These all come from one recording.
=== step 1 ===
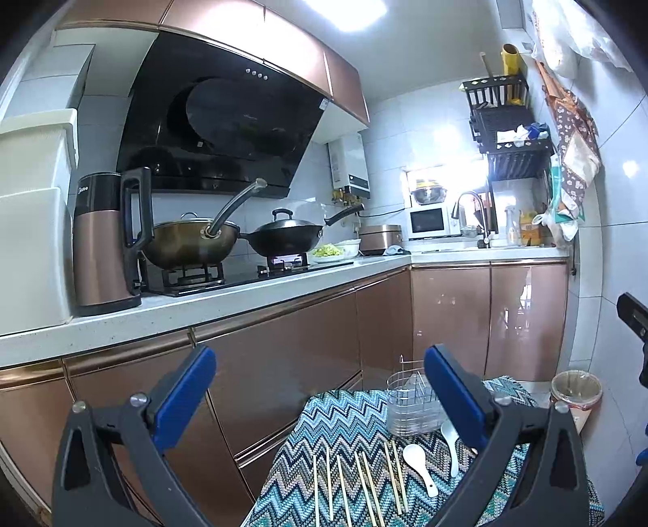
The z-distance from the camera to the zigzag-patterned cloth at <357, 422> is 51.4cm.
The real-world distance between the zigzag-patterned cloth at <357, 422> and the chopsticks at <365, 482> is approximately 19.7cm.
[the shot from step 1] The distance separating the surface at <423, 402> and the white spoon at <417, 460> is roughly 12.2cm.
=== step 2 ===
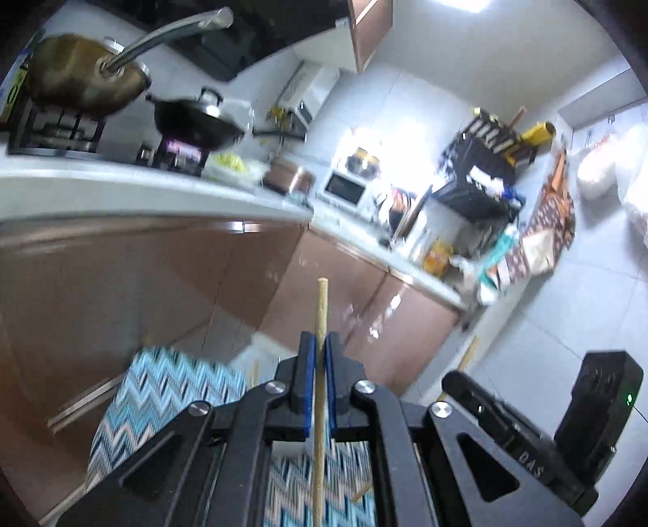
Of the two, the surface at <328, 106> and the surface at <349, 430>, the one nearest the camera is the surface at <349, 430>.
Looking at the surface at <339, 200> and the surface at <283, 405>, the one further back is the surface at <339, 200>.
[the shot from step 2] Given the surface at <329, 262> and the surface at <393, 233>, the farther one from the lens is the surface at <393, 233>.
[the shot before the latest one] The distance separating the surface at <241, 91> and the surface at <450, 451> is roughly 121.2cm.
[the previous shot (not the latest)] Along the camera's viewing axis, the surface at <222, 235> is 63.1cm out.
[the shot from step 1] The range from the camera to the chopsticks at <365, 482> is 31.8cm.
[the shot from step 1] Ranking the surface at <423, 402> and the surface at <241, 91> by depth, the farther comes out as the surface at <241, 91>.
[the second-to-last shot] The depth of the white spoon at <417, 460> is 34.0cm.
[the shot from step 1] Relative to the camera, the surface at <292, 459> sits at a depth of 39.6cm.
